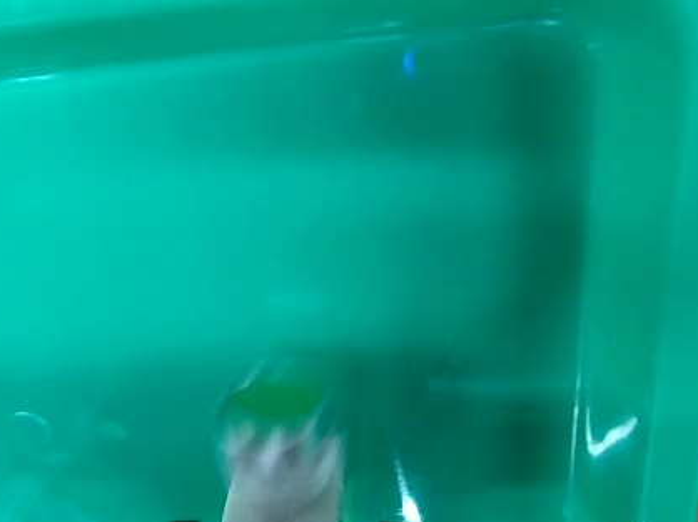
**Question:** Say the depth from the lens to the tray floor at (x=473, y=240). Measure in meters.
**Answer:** 0.165 meters

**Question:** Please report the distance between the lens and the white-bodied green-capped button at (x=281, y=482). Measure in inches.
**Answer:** 6.9 inches

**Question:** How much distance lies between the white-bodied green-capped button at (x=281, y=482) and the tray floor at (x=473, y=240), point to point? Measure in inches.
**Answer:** 3.3 inches

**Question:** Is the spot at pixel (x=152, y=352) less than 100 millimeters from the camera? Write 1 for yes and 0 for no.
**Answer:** 0

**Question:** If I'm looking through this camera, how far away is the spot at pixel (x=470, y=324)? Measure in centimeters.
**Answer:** 17.5 centimeters

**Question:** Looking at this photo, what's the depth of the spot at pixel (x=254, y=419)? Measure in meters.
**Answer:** 0.177 meters

